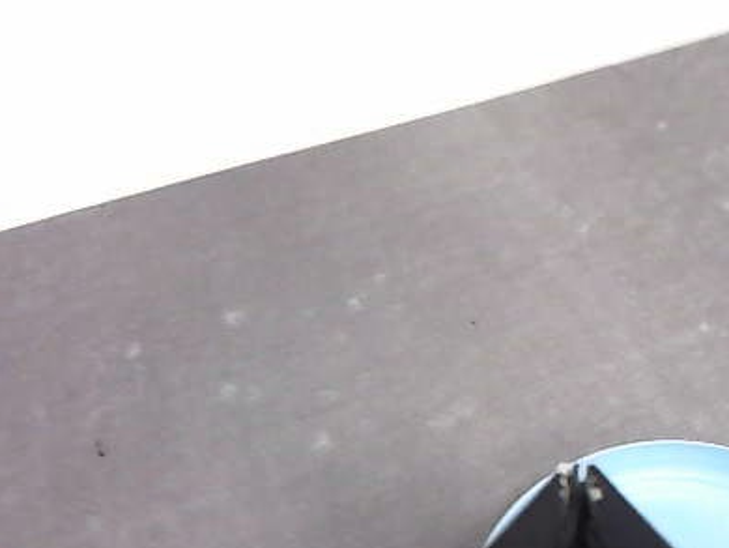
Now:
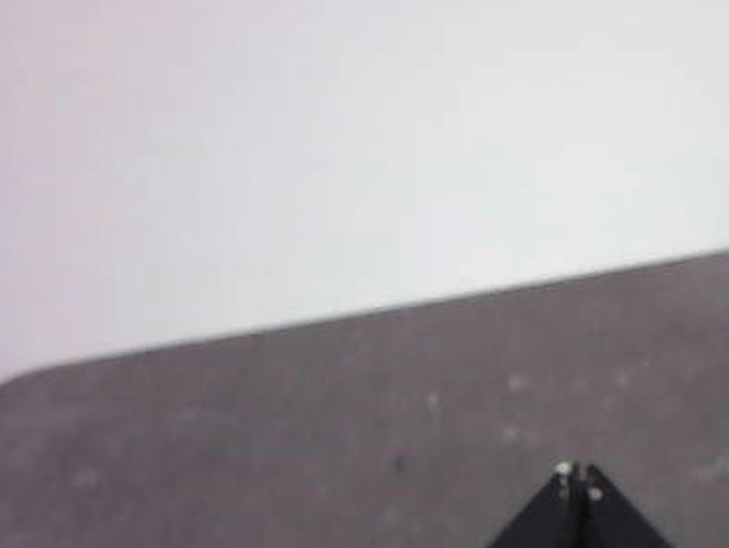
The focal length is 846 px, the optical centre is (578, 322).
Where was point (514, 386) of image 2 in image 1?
[230, 322]
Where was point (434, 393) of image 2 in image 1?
[135, 341]
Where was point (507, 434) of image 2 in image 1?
[225, 393]
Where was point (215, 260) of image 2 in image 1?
out of view
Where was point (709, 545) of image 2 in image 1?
[448, 517]
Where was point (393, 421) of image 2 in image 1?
[87, 388]
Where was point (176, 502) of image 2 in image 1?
out of view
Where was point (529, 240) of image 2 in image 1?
[230, 118]
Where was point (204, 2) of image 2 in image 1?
out of view
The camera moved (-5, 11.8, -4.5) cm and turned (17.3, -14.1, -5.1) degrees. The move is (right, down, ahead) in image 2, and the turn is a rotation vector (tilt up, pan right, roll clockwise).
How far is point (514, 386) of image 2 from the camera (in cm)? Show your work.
In image 1: (230, 322)
Lens distortion: small
With the camera's turn undone = (230, 322) rotated by (-17.3, 14.1, 5.1) degrees = (437, 556)
Shift in y = 556 - 386 = 170 px
Pixels from centre = 556 - 322 = 234 px
Depth = (focal length * move down - pixels from centre * move ahead) / shift = (846 * 11.8 - 234 * (-4.5)) / 170 = (9982.8 - (-1053)) / 170 = 11035.8 / 170 = 64.9 cm
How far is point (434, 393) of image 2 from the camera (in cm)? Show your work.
In image 1: (135, 341)
Lens distortion: small
With the camera's turn undone = (135, 341) rotated by (-17.3, 14.1, 5.1) degrees = (351, 563)
Shift in y = 563 - 393 = 170 px
Pixels from centre = 563 - 322 = 241 px
Depth = (focal length * move down - pixels from centre * move ahead) / shift = (846 * 11.8 - 241 * (-4.5)) / 170 = (9982.8 - (-1084.5)) / 170 = 11067.3 / 170 = 65.1 cm
